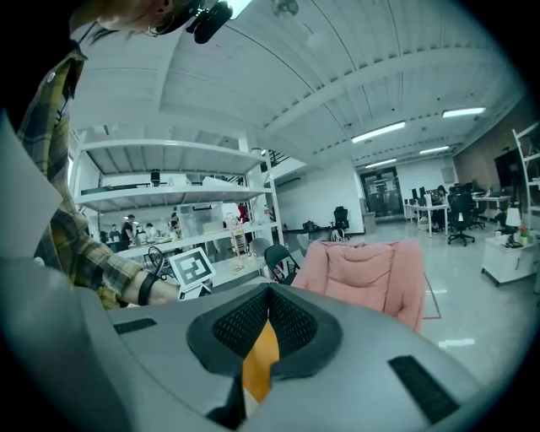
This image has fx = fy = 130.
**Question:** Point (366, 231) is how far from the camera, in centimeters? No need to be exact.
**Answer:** 392 cm, roughly.

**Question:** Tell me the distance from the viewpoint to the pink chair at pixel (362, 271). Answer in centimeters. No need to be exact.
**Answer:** Close to 55 cm.

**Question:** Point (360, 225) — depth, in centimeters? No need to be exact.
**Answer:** Depth: 389 cm.

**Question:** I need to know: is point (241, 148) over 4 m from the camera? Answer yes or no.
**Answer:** No

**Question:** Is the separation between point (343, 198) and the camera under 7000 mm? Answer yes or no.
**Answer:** Yes

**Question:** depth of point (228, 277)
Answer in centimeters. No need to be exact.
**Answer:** It's 106 cm away.

